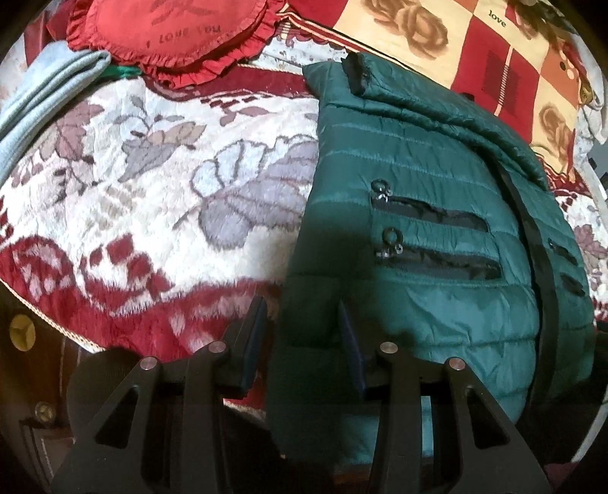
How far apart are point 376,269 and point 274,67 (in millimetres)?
454

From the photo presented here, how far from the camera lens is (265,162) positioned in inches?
8.05

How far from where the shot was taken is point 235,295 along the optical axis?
0.150 m

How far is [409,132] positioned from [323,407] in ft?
0.844

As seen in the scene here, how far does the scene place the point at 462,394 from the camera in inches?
1.95

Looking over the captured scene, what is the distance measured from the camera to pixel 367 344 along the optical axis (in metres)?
0.080

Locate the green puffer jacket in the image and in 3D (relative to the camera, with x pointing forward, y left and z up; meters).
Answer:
(418,247), at (0.142, -0.078, 0.001)

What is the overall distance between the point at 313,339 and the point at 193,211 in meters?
0.139

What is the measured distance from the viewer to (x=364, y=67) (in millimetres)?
209

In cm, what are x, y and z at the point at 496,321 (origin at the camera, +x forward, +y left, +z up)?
(11.3, -13.4, -4.9)

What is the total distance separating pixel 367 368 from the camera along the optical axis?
7.0 centimetres

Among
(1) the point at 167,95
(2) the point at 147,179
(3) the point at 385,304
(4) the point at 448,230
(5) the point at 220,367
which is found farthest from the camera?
(1) the point at 167,95

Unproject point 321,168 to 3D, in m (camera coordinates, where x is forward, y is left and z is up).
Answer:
(0.176, -0.016, 0.063)

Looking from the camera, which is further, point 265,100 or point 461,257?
point 265,100

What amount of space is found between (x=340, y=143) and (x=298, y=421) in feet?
0.675

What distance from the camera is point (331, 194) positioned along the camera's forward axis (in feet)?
0.519

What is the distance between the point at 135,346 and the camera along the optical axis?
14.0 cm

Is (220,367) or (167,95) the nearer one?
(220,367)
